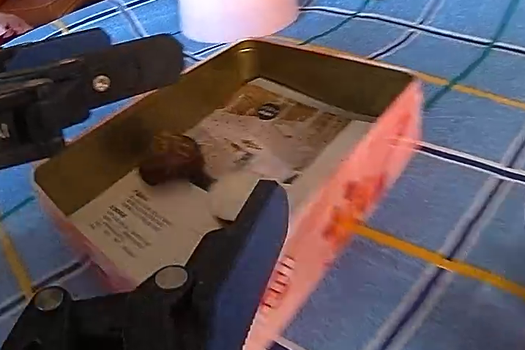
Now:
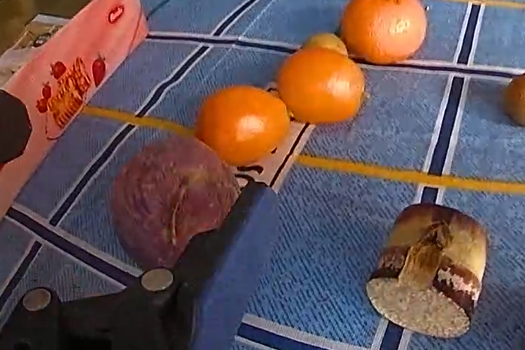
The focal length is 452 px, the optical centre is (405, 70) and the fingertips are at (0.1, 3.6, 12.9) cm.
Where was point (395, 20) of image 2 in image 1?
out of view
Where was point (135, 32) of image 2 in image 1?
[412, 143]
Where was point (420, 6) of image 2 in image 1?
out of view
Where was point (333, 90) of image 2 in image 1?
out of view
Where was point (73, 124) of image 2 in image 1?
[352, 249]
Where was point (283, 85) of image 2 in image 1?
out of view
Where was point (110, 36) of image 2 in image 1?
[396, 149]
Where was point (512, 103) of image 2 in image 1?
out of view
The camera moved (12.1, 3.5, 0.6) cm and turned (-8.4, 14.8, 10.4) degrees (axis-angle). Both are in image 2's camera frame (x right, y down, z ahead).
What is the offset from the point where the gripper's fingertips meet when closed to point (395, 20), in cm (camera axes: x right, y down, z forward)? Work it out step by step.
In image 1: out of view, so can't triangulate
Estimated depth ≈ 23.0 cm
Right of the camera = (x − centre x) × depth ÷ focal length = (395 − 405) × 23.0 ÷ 452 = -0.5 cm
Down from the camera = (y − centre y) × depth ÷ focal length = (20 − 70) × 23.0 ÷ 452 = -2.5 cm
Offset = (right, down, depth) − fingertips = (-0.5, -2.5, 23.0) − (0.1, 3.6, 12.9) = (-0.6, -6.1, 10.1) cm
If I closed now, would that point be between the fingertips? no
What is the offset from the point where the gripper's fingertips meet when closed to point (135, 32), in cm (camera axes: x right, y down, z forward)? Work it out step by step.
In image 1: (412, 143)
Lens distortion: too large to triangulate
Estimated depth ≈ 26.3 cm
Right of the camera ≈ -18.2 cm
Down from the camera ≈ -2.6 cm
Offset = (right, down, depth) − fingertips = (-18.2, -2.6, 26.3) − (0.1, 3.6, 12.9) = (-18.3, -6.2, 13.4) cm
If I closed now, would that point be between the fingertips? no
